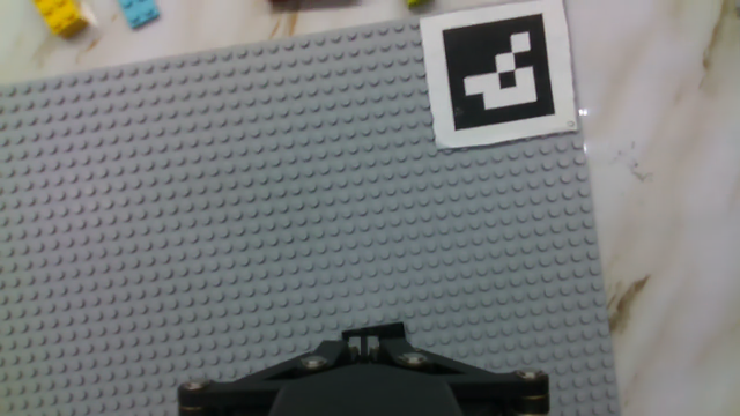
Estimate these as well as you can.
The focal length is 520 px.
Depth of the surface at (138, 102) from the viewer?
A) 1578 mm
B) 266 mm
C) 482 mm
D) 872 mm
B) 266 mm
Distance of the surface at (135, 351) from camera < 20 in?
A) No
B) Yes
B) Yes
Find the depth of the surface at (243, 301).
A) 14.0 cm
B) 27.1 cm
B) 27.1 cm
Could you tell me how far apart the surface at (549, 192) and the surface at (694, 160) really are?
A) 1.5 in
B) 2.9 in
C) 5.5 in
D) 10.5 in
B) 2.9 in
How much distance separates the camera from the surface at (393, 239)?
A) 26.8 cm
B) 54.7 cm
A) 26.8 cm
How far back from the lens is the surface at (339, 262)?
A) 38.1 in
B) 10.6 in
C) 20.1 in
B) 10.6 in
